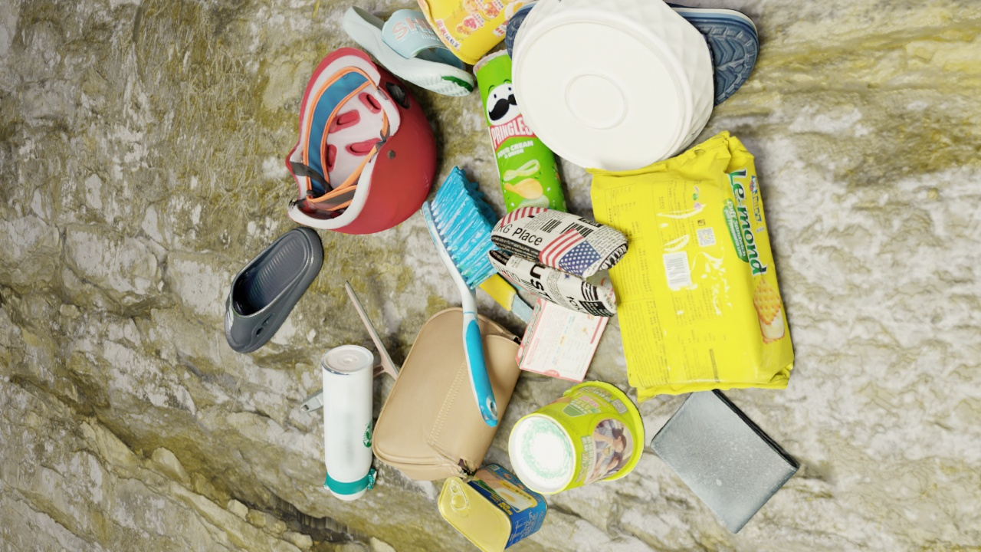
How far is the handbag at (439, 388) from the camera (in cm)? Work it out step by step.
Opposite edges: (489, 318), (411, 478)
Actual size across the line of sight ≈ 20.8 cm
Size in the image = √((489 − 411)² + (478 − 318)²) = 178 px
Focal length ≈ 700 px
Depth = focal length × actual size ÷ size in the image = 700 × 20.8 ÷ 178 = 81.8 cm
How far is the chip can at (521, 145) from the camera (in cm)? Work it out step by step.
Opposite edges: (498, 51), (537, 207)
Actual size across the line of sight ≈ 18.2 cm
Size in the image = √((537 − 498)² + (207 − 51)²) = 161 px
Depth = focal length × actual size ÷ size in the image = 700 × 18.2 ÷ 161 = 79.1 cm
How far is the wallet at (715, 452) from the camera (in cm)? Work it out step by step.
Opposite edges: (676, 410), (769, 499)
Actual size across the line of sight ≈ 12.8 cm
Size in the image = √((769 − 676)² + (499 − 410)²) = 129 px
Depth = focal length × actual size ÷ size in the image = 700 × 12.8 ÷ 129 = 69.5 cm
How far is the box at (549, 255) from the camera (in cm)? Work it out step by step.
Opposite edges: (488, 254), (615, 295)
Actual size across the line of sight ≈ 13.3 cm
Size in the image = √((615 − 488)² + (295 − 254)²) = 133 px
Depth = focal length × actual size ÷ size in the image = 700 × 13.3 ÷ 133 = 70.0 cm
